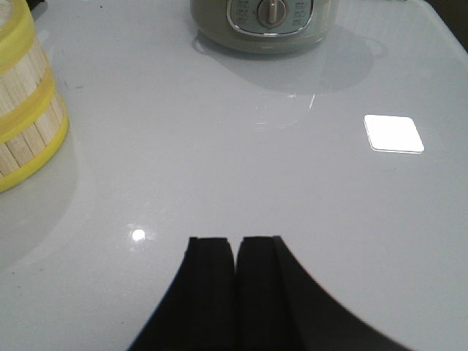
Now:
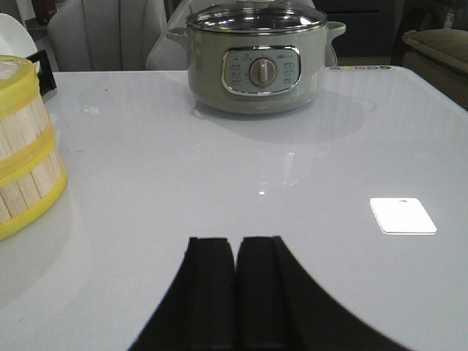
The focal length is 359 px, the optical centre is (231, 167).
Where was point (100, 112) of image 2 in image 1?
[96, 37]
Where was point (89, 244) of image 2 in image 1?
[96, 196]
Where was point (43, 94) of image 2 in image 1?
[32, 10]
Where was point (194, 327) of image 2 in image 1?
on the gripper
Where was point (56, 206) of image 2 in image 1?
[61, 152]
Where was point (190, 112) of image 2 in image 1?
[191, 43]
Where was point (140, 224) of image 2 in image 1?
[143, 177]
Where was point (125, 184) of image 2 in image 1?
[127, 131]
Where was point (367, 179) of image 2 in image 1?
[363, 141]
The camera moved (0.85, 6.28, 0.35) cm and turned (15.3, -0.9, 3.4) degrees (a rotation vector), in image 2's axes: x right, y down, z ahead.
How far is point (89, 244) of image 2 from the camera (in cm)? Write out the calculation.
Match in image 1: (96, 196)
Lens distortion: small
With the camera's turn undone = (96, 196) rotated by (-15.3, 0.9, -3.4) degrees = (99, 305)
Shift in y = 305 − 244 = 61 px
Pixels from centre = 305 − 167 = 138 px
Depth = (focal length × move down − pixels from centre × move ahead) ÷ shift = (359 × 6.28 − 138 × 0.35) ÷ 61 = (2254.52 − 48.3) ÷ 61 = 2206.22 ÷ 61 = 36.2 cm
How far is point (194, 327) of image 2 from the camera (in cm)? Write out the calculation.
Match in image 1: it moves with the camera, so can't triangulate
Depth by eye ≈ 7.8 cm
